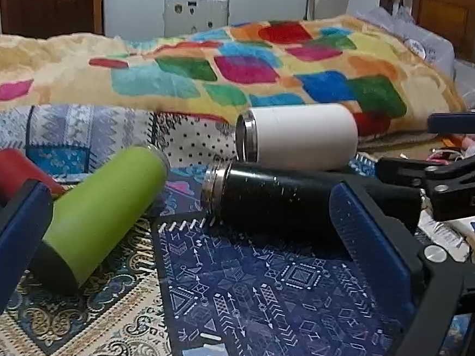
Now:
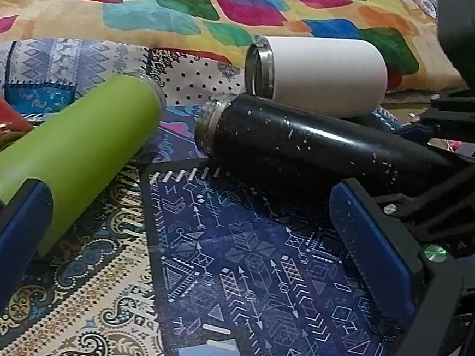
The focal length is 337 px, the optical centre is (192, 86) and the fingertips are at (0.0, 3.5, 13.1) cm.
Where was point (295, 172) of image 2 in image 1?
[278, 215]
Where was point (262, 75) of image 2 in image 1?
[248, 142]
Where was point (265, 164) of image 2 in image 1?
[255, 211]
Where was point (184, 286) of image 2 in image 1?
[186, 307]
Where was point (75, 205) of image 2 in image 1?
[102, 250]
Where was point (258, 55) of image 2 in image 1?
[244, 125]
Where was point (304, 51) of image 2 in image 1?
[284, 120]
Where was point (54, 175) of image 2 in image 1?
[88, 228]
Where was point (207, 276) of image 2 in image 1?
[204, 299]
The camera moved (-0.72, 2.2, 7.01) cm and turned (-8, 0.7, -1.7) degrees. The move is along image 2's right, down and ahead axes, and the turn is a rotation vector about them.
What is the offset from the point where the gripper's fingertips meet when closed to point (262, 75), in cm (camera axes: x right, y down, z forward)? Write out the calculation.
Match in image 1: (248, 142)
Lens distortion: too large to triangulate
Depth ≈ 29.4 cm
Right of the camera = (x - centre x) * depth / focal length = (262 - 192) * 29.4 / 337 = 6.1 cm
Down from the camera = (y - centre y) * depth / focal length = (75 - 86) * 29.4 / 337 = -1.0 cm
From the fingertips = (right, down, depth) - fingertips = (6.1, -1.0, 29.4) - (0.0, 3.5, 13.1) = (6.1, -4.5, 16.3) cm
Would the fingertips close on that exact spot? no
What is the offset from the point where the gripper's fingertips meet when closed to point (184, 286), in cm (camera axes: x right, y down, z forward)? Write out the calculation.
Match in image 1: (186, 307)
Lens distortion: too large to triangulate
Depth ≈ 16.8 cm
Right of the camera ≈ -0.5 cm
Down from the camera ≈ 11.5 cm
From the fingertips = (right, down, depth) - fingertips = (-0.5, 11.5, 16.8) - (0.0, 3.5, 13.1) = (-0.5, 8.0, 3.7) cm
Would the fingertips close on that exact spot? no
